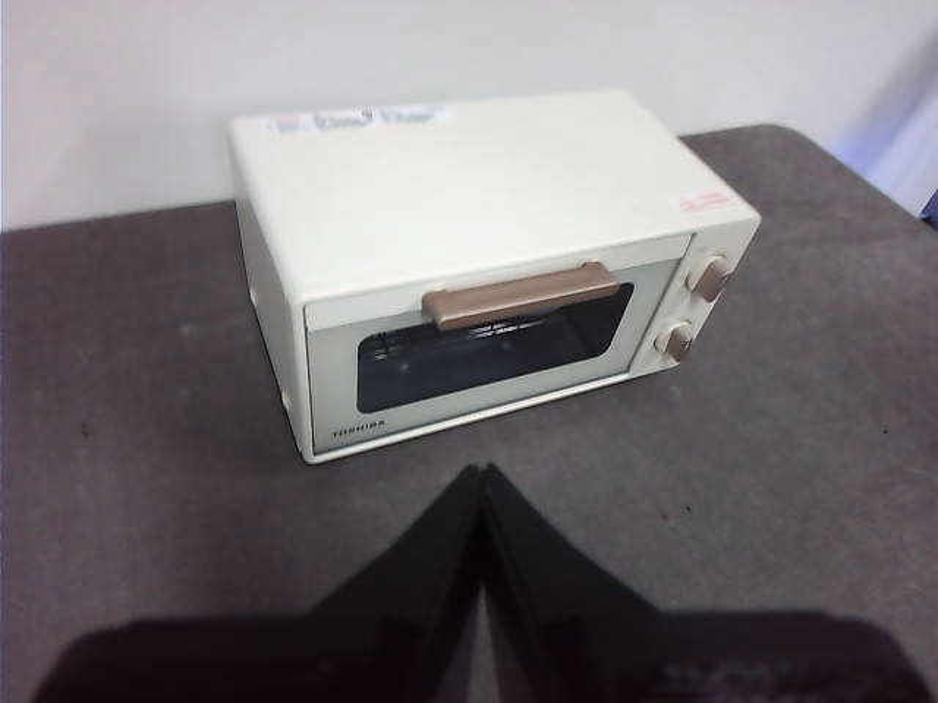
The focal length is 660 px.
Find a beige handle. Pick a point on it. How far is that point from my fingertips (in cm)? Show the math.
Where the fingertips would meet: pixel (479, 486), depth ≈ 13.3 cm
Beige handle: pixel (487, 303), depth ≈ 42.2 cm
Forward = object depth - fingertip depth = 42.2 - 13.3 = 28.9 cm
Right of the fingertips ≈ 0.5 cm
Down from the fingertips ≈ -5.8 cm
Straight-line distance = √(forward² + right² + down²) = √(28.9² + 0.5² + (-5.8)²) = 29.5 cm
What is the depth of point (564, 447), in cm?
59.5
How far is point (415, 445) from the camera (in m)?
0.57
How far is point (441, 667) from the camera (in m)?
0.09
